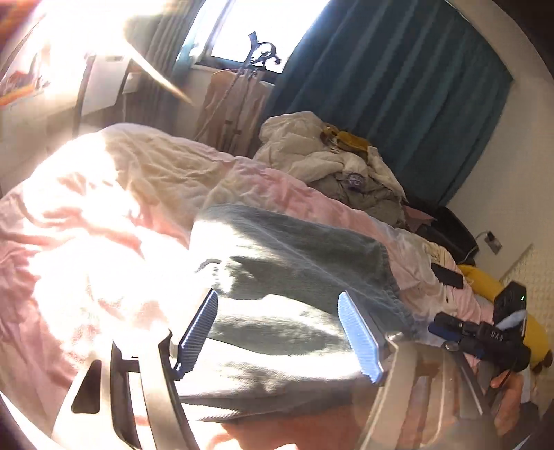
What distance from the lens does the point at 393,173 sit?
1387 millimetres

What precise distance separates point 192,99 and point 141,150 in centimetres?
119.4

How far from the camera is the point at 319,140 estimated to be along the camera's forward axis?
1077 mm

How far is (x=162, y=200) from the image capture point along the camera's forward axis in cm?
31.8

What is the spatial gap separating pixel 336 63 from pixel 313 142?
2.094 ft

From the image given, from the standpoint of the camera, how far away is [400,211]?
43.25 inches

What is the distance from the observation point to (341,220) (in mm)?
497

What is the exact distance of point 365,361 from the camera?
73mm

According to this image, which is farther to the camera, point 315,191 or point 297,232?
point 315,191

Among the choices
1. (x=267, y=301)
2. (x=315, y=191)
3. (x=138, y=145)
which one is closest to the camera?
(x=267, y=301)

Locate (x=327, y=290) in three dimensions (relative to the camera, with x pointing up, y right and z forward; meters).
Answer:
(-0.059, 0.056, 0.222)

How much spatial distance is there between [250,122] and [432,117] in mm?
1312

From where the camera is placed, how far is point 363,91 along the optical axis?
1078 mm

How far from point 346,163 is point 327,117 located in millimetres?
494

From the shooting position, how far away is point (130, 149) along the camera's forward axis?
347mm

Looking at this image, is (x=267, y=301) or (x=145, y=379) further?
(x=267, y=301)

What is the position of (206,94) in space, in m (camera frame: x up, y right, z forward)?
(0.925, -0.459, 1.107)

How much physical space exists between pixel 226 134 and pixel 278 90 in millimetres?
434

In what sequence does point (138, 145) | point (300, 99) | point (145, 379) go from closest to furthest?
point (145, 379)
point (138, 145)
point (300, 99)

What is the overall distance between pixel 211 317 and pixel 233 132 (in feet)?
4.144

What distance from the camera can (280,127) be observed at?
0.964m

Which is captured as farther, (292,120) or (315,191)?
(292,120)

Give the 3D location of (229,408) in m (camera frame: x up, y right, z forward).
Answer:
(-0.154, -0.042, 0.140)
